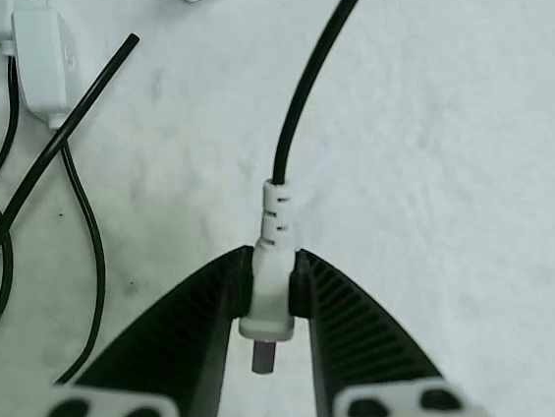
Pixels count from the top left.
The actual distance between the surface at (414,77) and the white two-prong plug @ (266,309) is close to fifteen centimetres.
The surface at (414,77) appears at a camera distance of twenty-two centimetres.
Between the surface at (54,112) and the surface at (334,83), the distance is fourteen centimetres.
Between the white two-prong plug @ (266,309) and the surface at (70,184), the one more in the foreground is the white two-prong plug @ (266,309).
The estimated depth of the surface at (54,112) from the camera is twenty-one centimetres.
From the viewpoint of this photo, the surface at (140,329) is ten centimetres away.
